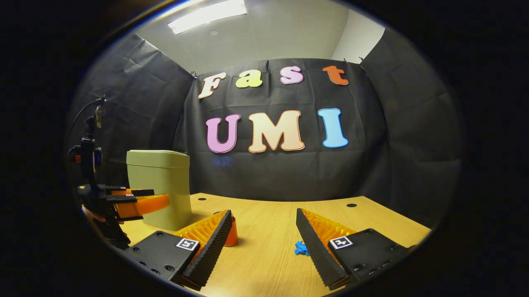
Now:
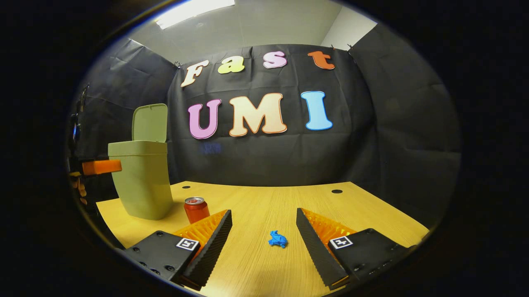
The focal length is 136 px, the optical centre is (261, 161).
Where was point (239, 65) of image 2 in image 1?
[256, 80]
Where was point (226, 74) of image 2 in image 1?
[244, 88]
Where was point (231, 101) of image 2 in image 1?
[250, 117]
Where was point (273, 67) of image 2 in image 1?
[290, 83]
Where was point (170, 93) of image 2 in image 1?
[187, 103]
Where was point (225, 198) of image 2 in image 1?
[243, 211]
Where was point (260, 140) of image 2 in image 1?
[278, 156]
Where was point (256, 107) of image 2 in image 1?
[275, 124]
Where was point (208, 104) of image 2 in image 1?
[227, 118]
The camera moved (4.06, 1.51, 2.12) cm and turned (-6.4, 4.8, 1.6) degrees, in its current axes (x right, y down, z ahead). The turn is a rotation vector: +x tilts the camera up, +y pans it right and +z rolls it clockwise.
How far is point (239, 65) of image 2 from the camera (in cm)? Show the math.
Match in image 1: (256, 80)
Lens distortion: too large to triangulate
Depth by eye ~ 75.8 cm
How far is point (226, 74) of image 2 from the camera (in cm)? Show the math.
Match in image 1: (244, 88)
Lens distortion: too large to triangulate
Depth by eye ~ 77.7 cm
